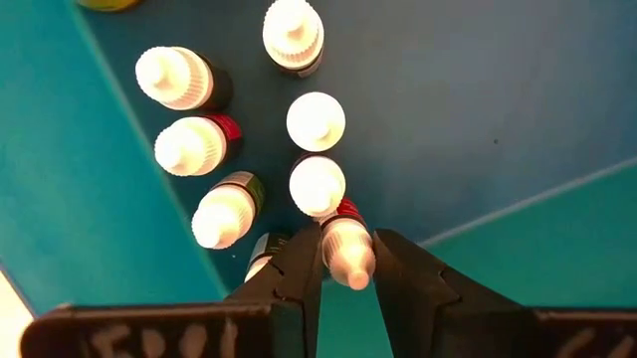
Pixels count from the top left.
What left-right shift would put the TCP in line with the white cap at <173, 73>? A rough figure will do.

5 centimetres to the left.

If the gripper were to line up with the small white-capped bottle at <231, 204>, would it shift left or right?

Left.

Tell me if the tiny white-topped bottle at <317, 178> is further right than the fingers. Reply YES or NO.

NO.

